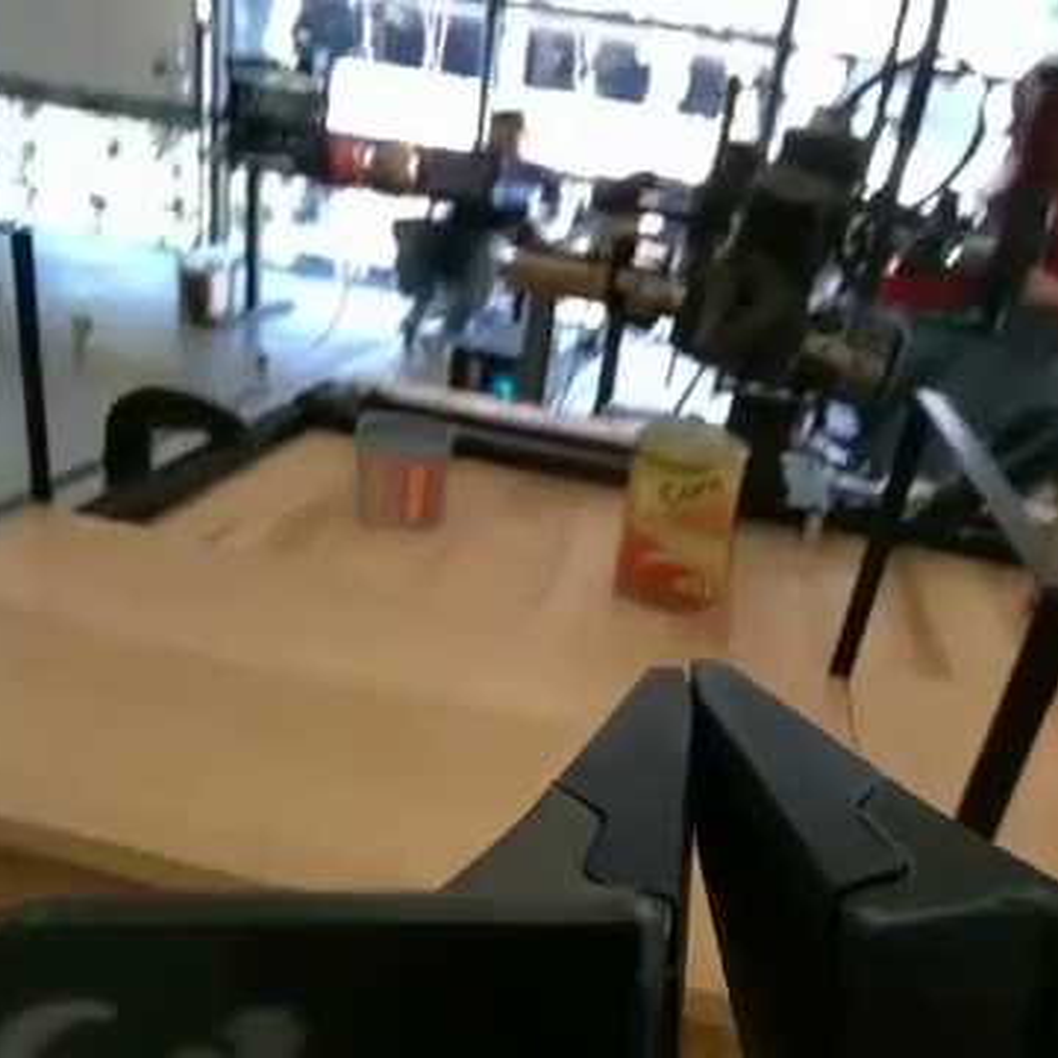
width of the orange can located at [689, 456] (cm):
6.1
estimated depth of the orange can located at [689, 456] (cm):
53.1
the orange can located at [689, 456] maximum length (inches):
4.3
